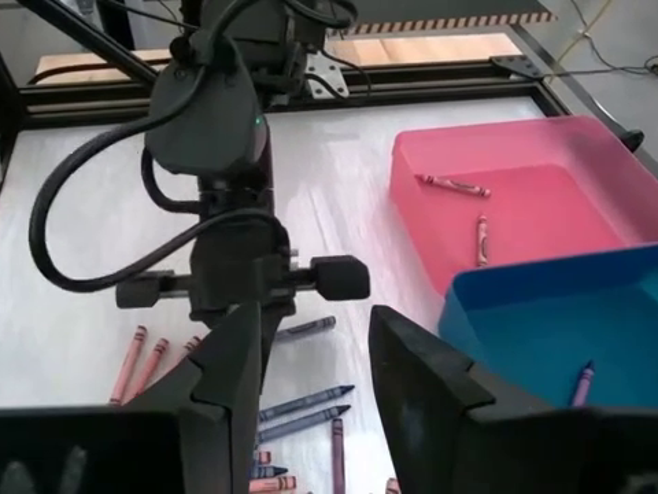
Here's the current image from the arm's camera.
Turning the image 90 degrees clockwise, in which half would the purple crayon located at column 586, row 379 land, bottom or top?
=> bottom
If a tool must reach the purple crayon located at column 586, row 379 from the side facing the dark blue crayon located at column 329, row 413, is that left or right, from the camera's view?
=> left
